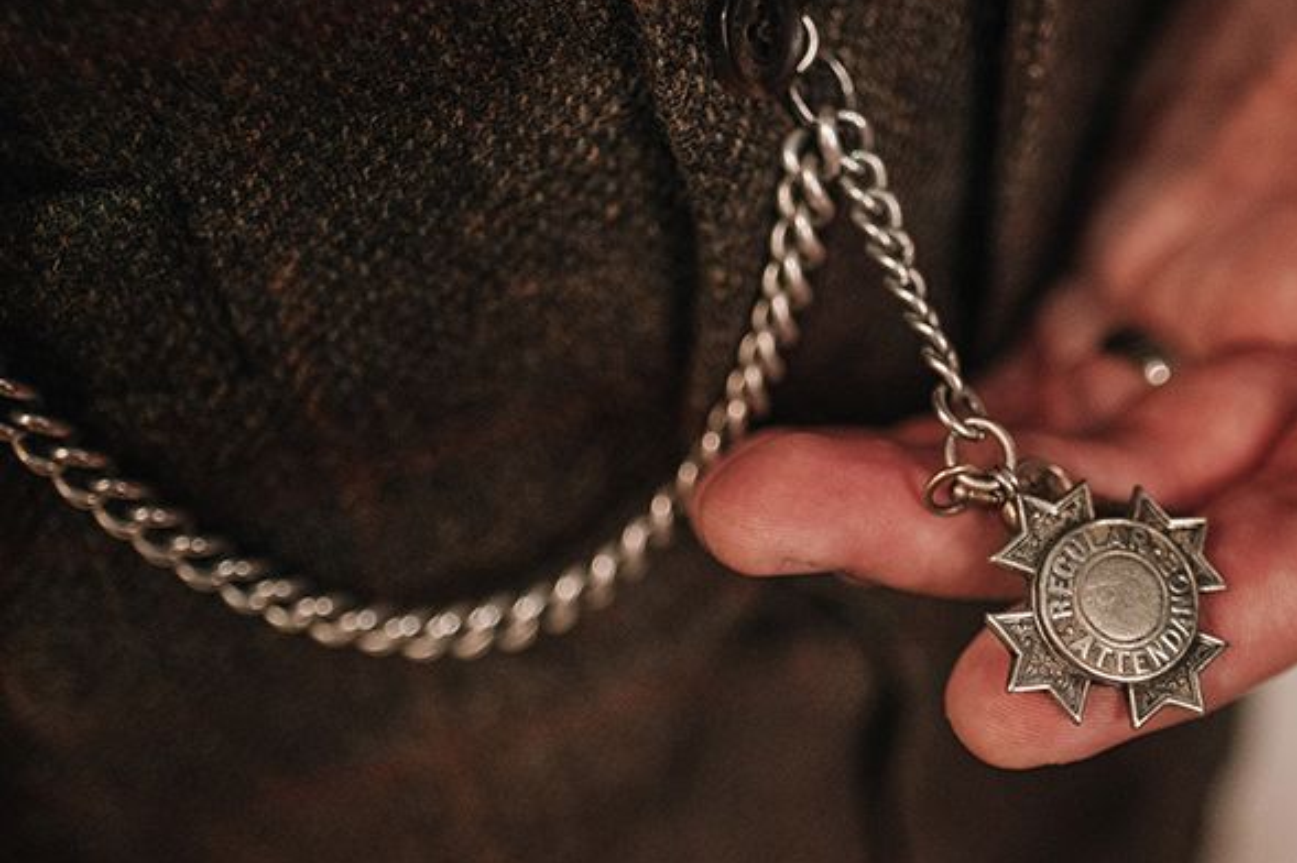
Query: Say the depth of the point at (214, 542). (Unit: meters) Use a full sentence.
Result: The point at (214, 542) has a depth from the camera of 0.267 m.
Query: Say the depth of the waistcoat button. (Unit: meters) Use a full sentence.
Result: The waistcoat button has a depth from the camera of 0.243 m.
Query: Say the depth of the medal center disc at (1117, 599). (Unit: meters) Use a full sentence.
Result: The medal center disc at (1117, 599) has a depth from the camera of 0.261 m.
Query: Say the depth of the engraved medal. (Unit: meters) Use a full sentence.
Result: The engraved medal has a depth from the camera of 0.262 m.
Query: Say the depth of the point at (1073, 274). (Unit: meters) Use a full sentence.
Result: The point at (1073, 274) has a depth from the camera of 0.331 m.
